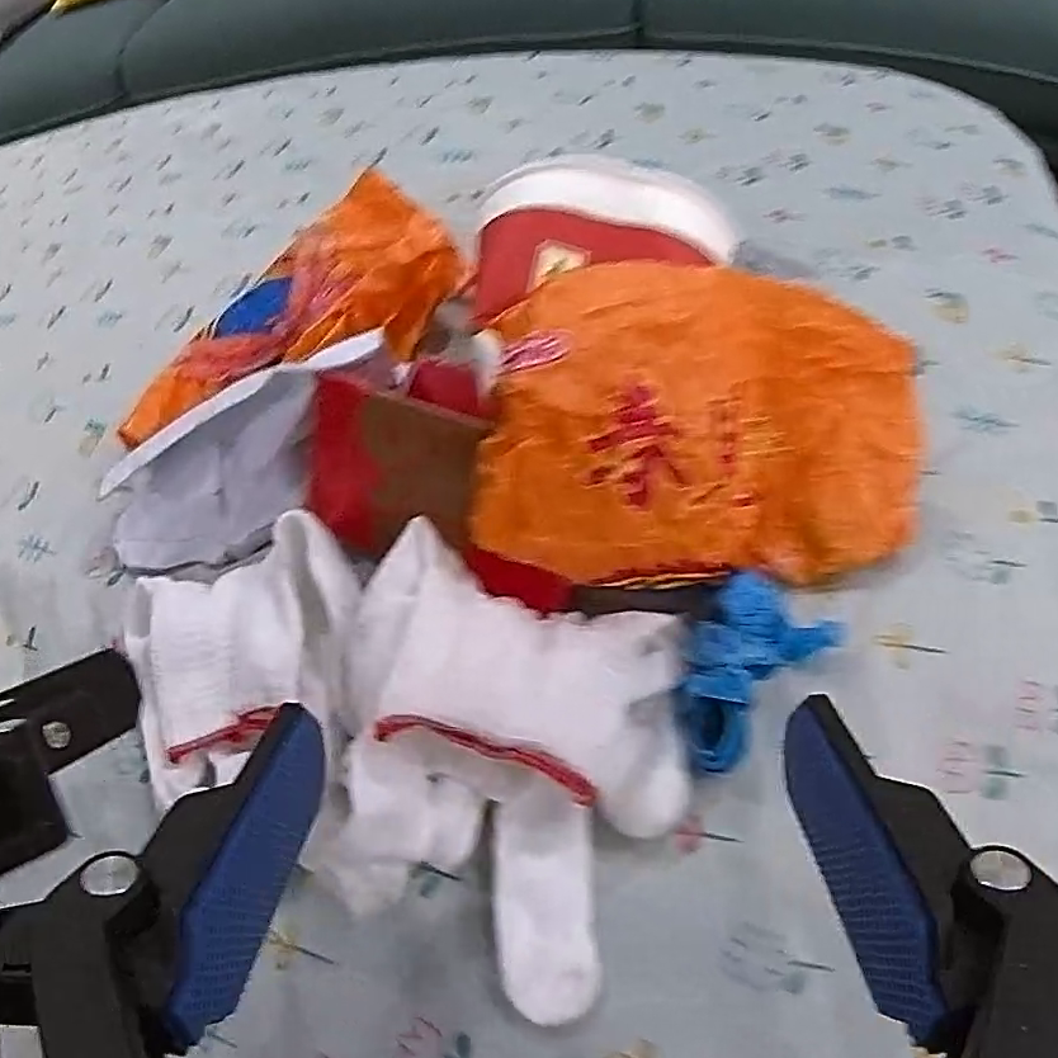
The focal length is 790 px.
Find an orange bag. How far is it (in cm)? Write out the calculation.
Pixel: (681, 423)
Endpoints: (690, 576), (710, 269)
Span in the image = sqrt((710 - 690)^2 + (576 - 269)^2) = 308 px
True span ≈ 8.3 cm
Distance = focal length * true span / span in the image = 790 * 8.3 / 308 = 21.3 cm
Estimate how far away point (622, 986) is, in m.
0.17
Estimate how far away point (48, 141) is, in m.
0.51
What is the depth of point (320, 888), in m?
0.19
